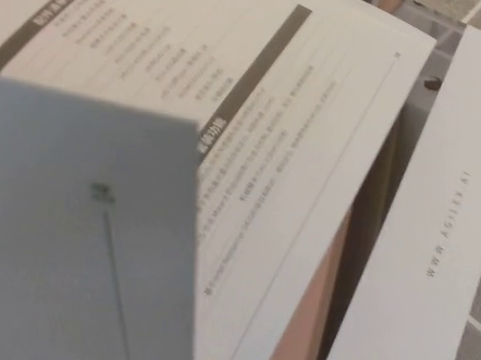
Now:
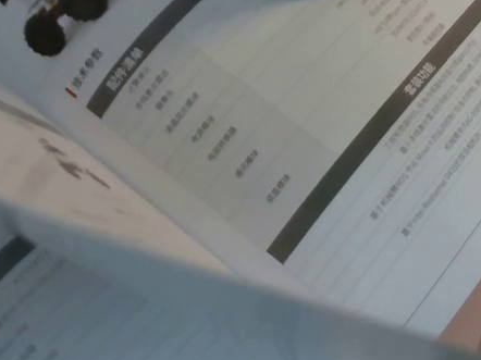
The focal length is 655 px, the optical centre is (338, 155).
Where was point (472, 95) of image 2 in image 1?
[264, 143]
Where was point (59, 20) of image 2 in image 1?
out of view
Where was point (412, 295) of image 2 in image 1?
[225, 348]
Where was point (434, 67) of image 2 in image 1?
[225, 121]
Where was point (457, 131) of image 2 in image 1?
[252, 179]
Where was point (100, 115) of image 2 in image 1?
out of view
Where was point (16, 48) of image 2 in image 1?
out of view
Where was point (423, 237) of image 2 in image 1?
[228, 289]
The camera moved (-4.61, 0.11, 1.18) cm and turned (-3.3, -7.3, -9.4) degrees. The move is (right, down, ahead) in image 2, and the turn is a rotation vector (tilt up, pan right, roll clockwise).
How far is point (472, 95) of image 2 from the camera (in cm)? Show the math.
Match in image 1: (264, 143)
Lens distortion: small
With the camera's turn undone = (264, 143) rotated by (3.3, 7.3, 9.4) degrees = (353, 100)
Shift in x = 353 - 472 = -119 px
Pixels from centre = 353 - 338 = 15 px
Depth = (focal length · move right - pixels from centre · move ahead) / shift = (655 · (-4.61) - 15 · 1.18) / (-119) = (-3019.55 - 17.7) / (-119) = -3037.25 / (-119) = 25.5 cm
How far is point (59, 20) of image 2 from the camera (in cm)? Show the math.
Match in image 1: out of view, so can't triangulate
Depth ≈ 25.7 cm
